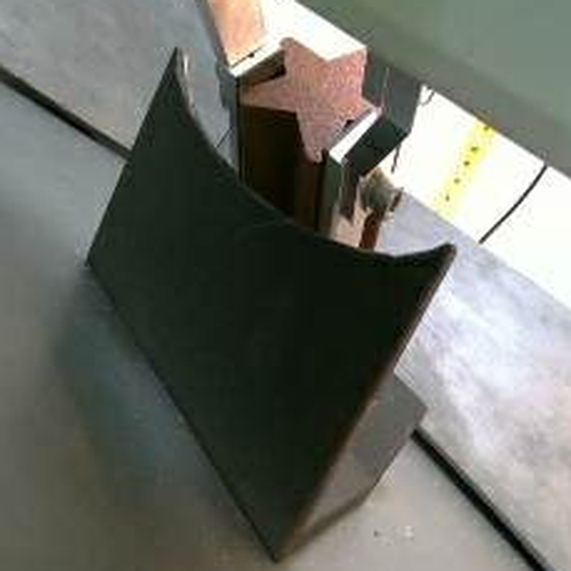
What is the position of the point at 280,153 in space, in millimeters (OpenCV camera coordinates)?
(-2, -33, 131)

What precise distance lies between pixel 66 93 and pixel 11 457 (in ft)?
1.054

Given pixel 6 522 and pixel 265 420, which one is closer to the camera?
pixel 6 522

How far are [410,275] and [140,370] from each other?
8.6 cm

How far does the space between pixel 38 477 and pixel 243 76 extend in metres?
0.102

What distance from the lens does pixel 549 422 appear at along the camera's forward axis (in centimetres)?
30.9

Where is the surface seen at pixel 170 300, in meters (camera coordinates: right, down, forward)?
(-0.040, 0.004, 0.134)

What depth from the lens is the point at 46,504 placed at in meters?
0.070

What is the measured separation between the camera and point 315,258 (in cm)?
10.8

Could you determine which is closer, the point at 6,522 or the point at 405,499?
the point at 6,522

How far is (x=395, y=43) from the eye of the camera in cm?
7.2

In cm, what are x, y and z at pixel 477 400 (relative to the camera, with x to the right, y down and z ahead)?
(15.2, 6.9, 31.6)

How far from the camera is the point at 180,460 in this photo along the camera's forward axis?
10.6cm

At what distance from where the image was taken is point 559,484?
282 millimetres

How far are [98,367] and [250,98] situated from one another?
0.079m

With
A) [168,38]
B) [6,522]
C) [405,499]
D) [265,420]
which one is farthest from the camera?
[168,38]

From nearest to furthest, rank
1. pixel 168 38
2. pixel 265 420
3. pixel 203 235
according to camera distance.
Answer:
pixel 265 420 → pixel 203 235 → pixel 168 38

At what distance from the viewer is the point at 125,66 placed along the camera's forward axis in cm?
38.4

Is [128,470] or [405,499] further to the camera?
[405,499]

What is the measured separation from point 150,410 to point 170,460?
0.016 m

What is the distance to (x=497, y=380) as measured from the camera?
1.075ft

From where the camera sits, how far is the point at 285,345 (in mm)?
110

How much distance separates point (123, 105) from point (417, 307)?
0.368 m
